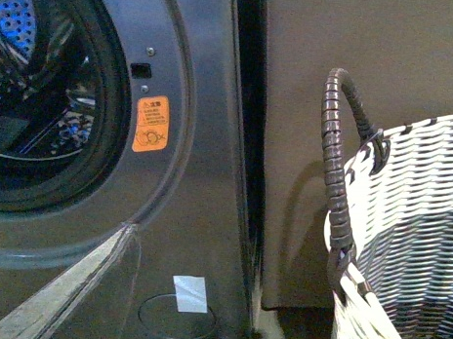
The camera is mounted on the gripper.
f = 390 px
**Question:** What's the approach distance from the fingertips to the woven basket located at (415, 187), in mm? Number only.
**Answer:** 232

**Question:** Tell me the sideways offset of the woven basket located at (415, 187) relative to the end effector. [mm]
**Answer:** right: 144

